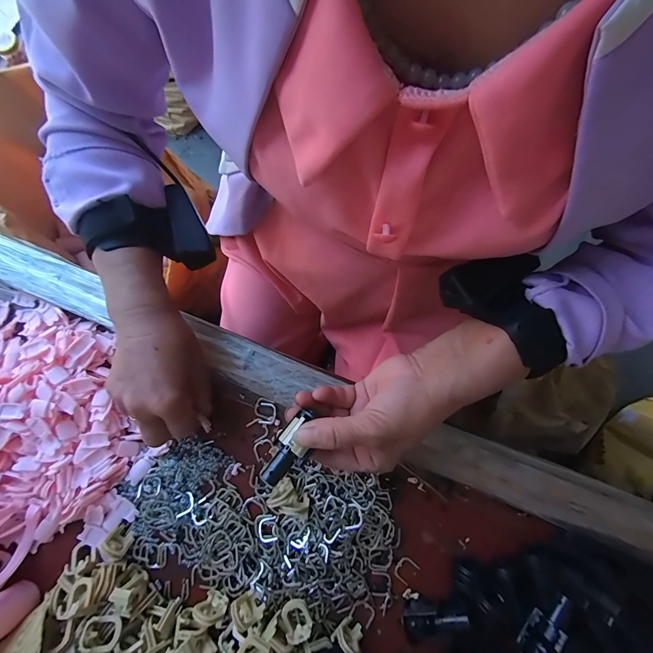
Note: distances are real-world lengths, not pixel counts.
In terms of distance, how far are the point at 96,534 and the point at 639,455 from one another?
1.123m

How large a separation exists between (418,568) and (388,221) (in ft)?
0.932

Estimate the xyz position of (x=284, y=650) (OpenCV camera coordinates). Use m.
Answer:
(-0.032, 0.250, 0.257)

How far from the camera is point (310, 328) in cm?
46.5

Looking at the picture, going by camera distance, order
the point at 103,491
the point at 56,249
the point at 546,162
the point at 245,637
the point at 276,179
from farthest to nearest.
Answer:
1. the point at 56,249
2. the point at 103,491
3. the point at 245,637
4. the point at 276,179
5. the point at 546,162

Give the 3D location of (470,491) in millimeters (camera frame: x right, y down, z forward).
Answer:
(126, 144, 289)

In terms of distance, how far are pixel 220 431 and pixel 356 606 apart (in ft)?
0.611

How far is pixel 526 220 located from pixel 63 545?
16.89 inches

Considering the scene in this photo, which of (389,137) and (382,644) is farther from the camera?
(382,644)

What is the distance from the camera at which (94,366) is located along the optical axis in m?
0.311

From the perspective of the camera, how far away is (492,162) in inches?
5.68

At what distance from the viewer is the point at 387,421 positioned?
207mm

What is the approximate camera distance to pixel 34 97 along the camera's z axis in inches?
22.47

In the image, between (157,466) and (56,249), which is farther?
(56,249)

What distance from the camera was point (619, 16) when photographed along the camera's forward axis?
10.1cm

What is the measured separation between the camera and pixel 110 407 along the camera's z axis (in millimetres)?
297

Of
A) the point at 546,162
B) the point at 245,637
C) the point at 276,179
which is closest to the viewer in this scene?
the point at 546,162

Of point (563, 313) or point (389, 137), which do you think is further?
point (563, 313)

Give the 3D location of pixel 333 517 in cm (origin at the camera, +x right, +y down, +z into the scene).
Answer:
(0.6, 16.3, 28.3)

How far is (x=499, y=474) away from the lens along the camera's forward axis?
278 millimetres

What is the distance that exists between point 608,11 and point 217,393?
324mm

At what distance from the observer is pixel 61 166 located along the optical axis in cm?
24.5

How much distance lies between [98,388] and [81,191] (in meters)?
0.169
